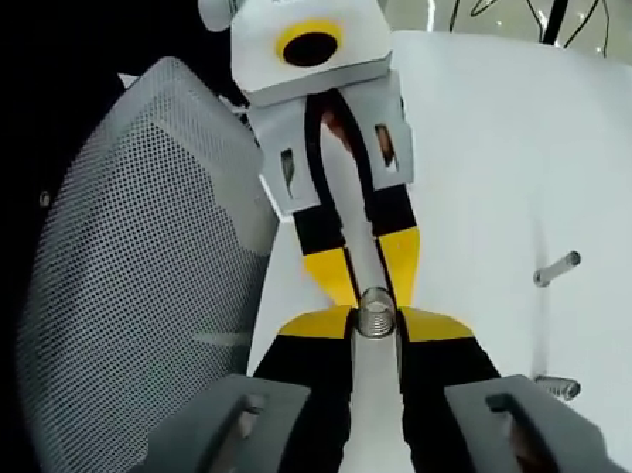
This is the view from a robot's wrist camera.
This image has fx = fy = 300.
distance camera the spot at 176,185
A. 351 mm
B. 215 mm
B. 215 mm
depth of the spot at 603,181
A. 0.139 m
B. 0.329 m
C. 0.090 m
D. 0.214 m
D. 0.214 m
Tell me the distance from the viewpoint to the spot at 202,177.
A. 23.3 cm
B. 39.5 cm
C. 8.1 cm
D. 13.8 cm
A. 23.3 cm
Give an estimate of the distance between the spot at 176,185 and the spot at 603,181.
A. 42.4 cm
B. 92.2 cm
A. 42.4 cm
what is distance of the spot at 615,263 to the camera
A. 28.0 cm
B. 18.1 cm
B. 18.1 cm
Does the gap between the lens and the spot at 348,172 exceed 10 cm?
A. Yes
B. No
A. Yes
